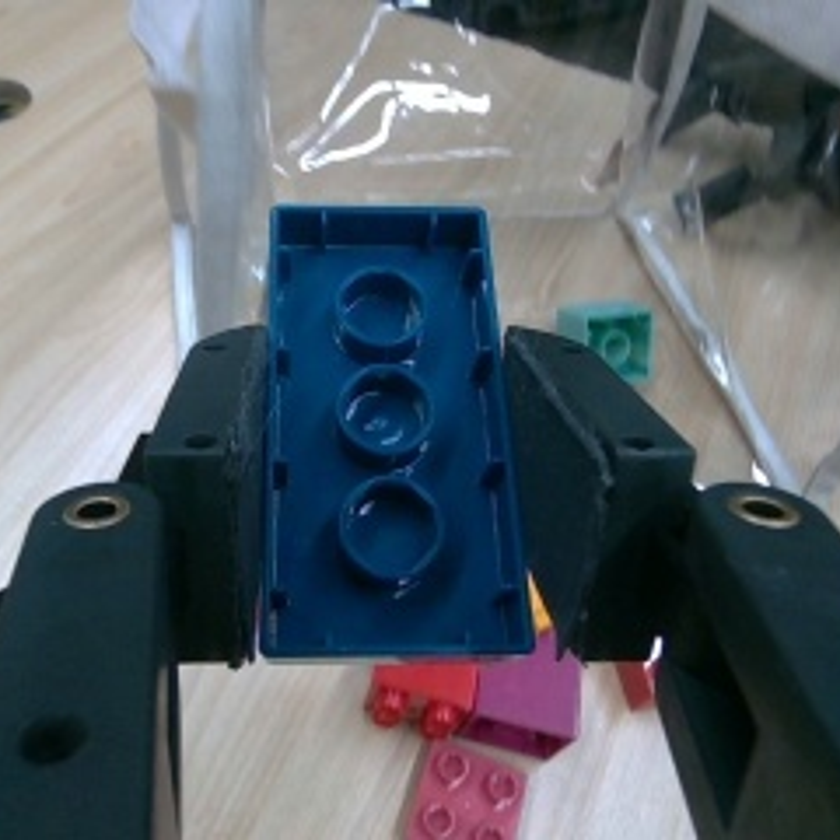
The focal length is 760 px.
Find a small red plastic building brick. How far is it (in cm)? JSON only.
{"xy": [425, 691], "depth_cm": 23.0}
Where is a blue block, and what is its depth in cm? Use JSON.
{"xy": [393, 575], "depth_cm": 9.7}
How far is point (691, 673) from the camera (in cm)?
7.7
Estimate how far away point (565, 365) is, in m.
0.101
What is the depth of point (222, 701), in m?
0.255
